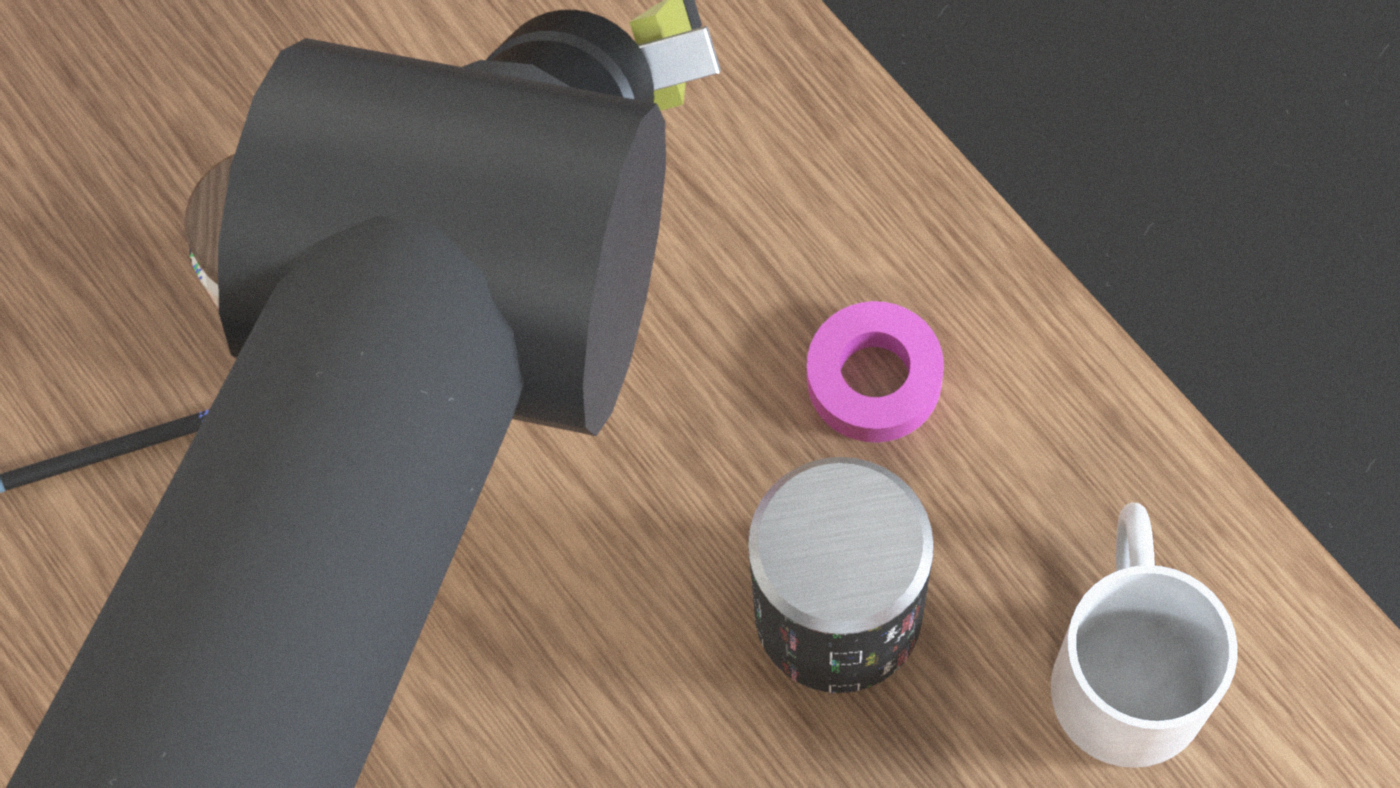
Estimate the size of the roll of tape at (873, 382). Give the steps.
Real size ≈ 6.5 cm
Opposite edges: (869, 441), (880, 302)
Size in the image = √((880 − 869)² + (441 − 302)²) = 139 px
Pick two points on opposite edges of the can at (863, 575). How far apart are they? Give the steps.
Real size ≈ 7.1 cm
Opposite edges: (751, 575), (929, 575)
Size in the image = 929 − 751 = 178 px
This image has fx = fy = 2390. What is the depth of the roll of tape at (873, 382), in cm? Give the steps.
Depth = focal length × real size ÷ size in the image = 2390 × 6.5 ÷ 139 = 111.8 cm
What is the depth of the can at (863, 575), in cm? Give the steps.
Depth = focal length × real size ÷ size in the image = 2390 × 7.1 ÷ 178 = 95.3 cm
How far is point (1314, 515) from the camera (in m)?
1.803
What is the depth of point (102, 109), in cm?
116.3
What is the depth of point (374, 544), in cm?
60.8
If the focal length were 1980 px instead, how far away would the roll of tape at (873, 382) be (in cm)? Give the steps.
Depth = focal length × real size ÷ size in the image = 1980 × 6.5 ÷ 139 = 92.6 cm
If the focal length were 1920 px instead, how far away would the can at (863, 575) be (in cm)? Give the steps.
Depth = focal length × real size ÷ size in the image = 1920 × 7.1 ÷ 178 = 76.6 cm
